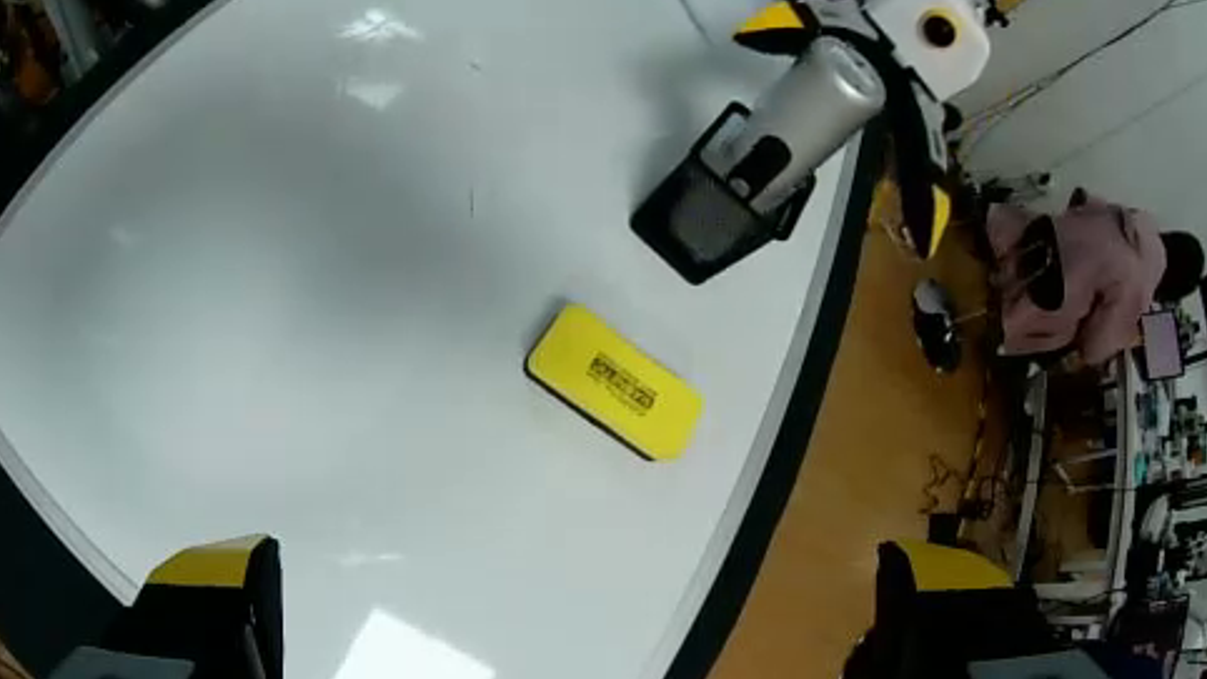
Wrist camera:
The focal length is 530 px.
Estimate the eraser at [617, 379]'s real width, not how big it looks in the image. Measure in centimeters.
Something like 5.4 centimeters.
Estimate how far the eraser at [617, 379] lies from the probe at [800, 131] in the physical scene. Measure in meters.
Approximately 0.179 meters.
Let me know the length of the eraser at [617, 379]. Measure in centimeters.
It measures roughly 11.4 centimeters.
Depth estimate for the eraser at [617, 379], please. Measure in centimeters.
Close to 31.3 centimeters.
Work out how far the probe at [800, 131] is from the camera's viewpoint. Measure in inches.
Looks like 10.3 inches.
